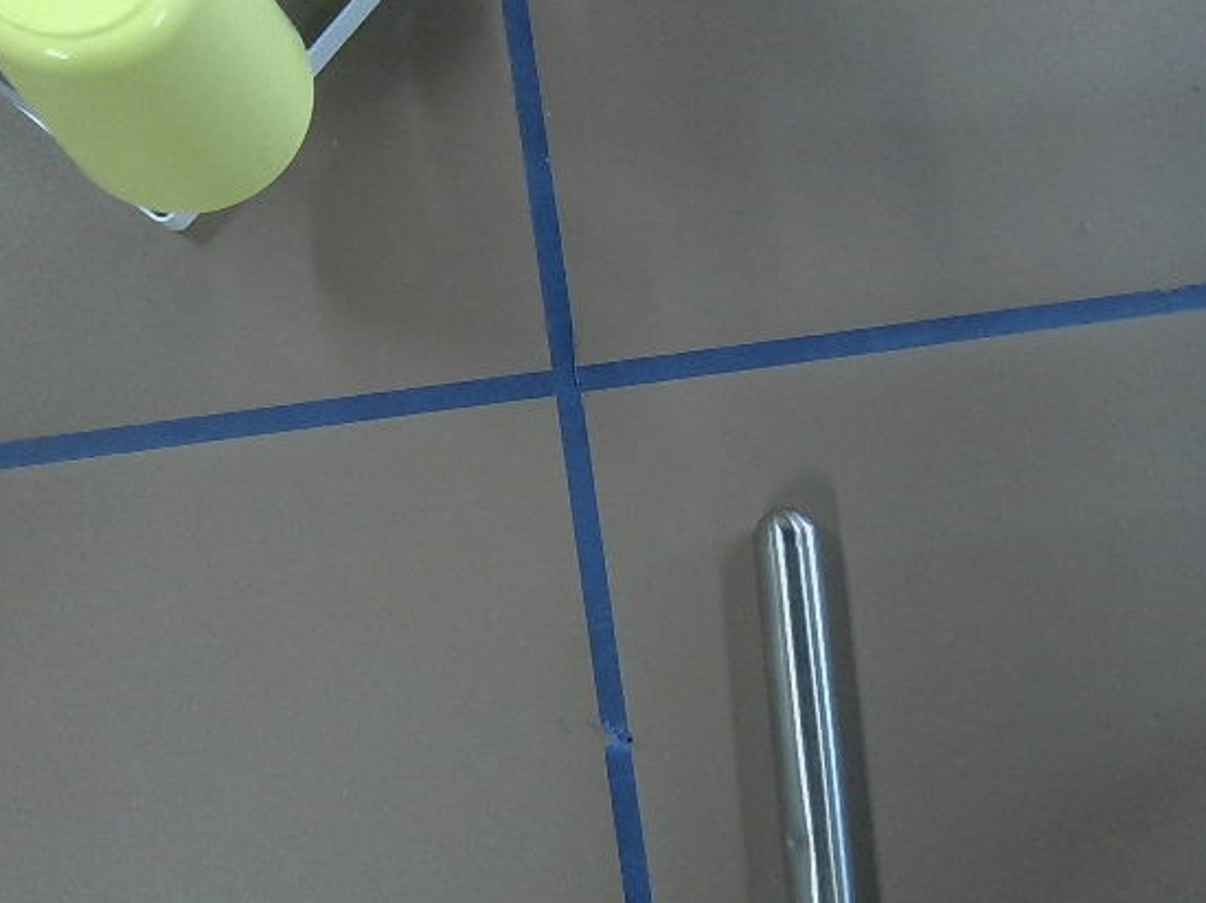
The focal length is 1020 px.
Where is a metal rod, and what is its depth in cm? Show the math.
Location: (786, 538)
Endpoints: (780, 755), (839, 749)
Span in pixels = √((839 − 780)² + (755 − 749)²) = 59 px
True span ≈ 2.1 cm
Distance = focal length × true span / span in pixels = 1020 × 2.1 / 59 = 36.3 cm
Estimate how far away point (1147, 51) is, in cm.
39.4
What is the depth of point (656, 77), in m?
0.386
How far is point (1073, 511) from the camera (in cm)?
39.0
